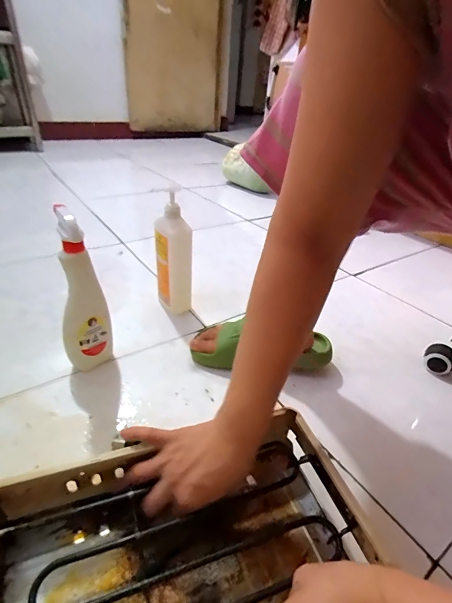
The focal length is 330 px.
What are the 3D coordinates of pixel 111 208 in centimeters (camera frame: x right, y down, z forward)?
(-50.2, -40.8, 143.4)

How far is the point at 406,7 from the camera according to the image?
18.6 centimetres

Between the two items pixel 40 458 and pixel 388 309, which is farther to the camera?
pixel 388 309

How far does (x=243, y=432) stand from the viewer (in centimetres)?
32.1

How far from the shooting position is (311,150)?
27.3 cm

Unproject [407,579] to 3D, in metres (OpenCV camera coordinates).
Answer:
(0.129, 0.198, 0.233)

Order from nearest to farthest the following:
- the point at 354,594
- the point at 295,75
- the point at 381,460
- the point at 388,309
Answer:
the point at 354,594 < the point at 295,75 < the point at 381,460 < the point at 388,309

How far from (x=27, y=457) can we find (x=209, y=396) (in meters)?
0.263

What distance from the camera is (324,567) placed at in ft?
0.854

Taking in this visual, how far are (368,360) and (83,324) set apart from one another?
50.1 centimetres

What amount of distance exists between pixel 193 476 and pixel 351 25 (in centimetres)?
38.2

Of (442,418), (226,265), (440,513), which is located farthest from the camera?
(226,265)

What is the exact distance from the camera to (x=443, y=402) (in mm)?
574

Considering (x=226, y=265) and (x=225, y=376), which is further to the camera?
(x=226, y=265)

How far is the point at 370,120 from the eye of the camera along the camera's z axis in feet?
0.818

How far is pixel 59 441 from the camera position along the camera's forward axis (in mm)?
459

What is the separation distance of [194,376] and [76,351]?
0.652 ft

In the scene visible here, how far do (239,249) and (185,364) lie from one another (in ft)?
1.675

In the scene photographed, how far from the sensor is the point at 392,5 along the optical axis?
0.610 feet

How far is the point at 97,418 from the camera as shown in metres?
0.489

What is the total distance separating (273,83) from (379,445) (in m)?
2.148

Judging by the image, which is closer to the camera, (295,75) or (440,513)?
(295,75)

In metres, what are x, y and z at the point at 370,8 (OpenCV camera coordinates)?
(0.090, -0.183, 0.205)
